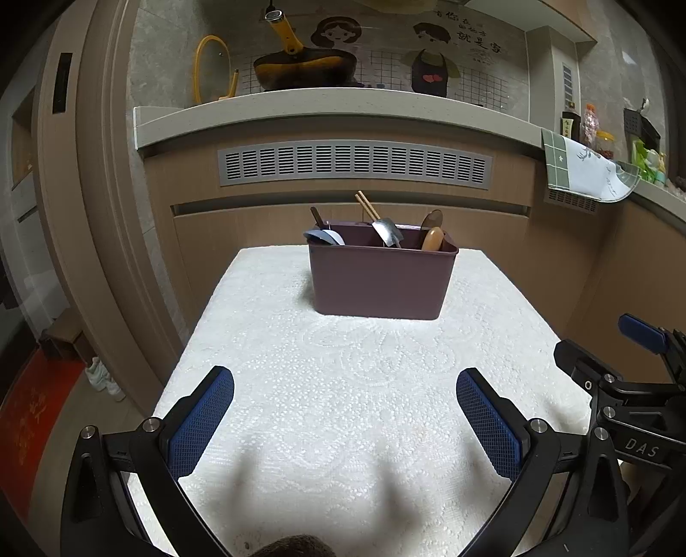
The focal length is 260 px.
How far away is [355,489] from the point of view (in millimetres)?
167

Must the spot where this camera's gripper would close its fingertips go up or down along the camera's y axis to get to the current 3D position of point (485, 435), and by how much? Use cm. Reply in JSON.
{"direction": "down", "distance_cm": 1.9}

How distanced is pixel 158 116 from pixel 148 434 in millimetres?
695

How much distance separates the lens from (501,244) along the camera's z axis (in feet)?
1.90

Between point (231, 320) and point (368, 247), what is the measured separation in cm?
21.3

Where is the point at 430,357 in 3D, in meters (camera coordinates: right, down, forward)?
(0.103, 0.081, 0.295)

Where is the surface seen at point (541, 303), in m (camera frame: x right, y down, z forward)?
(0.654, 0.047, 0.692)

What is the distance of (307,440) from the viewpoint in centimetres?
20.7

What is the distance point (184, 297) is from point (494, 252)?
32.53 inches

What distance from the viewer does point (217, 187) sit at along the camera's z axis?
48.5 centimetres

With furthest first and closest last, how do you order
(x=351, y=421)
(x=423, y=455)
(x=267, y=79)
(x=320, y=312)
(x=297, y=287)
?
(x=267, y=79) → (x=297, y=287) → (x=320, y=312) → (x=351, y=421) → (x=423, y=455)

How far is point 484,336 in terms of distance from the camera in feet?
1.05

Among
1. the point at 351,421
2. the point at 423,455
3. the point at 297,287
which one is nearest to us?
the point at 423,455

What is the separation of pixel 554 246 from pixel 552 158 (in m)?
0.28

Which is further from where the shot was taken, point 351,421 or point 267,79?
point 267,79

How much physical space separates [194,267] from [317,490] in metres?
0.58

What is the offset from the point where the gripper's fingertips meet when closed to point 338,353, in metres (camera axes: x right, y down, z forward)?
(-0.006, 0.040, 0.171)

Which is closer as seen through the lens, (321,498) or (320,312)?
(321,498)

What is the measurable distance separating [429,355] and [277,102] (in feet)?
1.59

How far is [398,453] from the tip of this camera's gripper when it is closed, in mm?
135

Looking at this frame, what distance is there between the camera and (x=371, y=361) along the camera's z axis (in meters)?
0.29

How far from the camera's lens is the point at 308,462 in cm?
18.8

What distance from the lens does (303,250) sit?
1.765ft

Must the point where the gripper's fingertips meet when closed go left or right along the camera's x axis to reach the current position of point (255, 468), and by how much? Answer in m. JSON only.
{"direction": "left", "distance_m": 0.075}

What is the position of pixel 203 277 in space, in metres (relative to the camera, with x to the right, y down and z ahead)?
(-0.352, -0.029, 0.597)

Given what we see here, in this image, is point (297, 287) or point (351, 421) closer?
point (351, 421)

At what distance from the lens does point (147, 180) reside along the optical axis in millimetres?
449
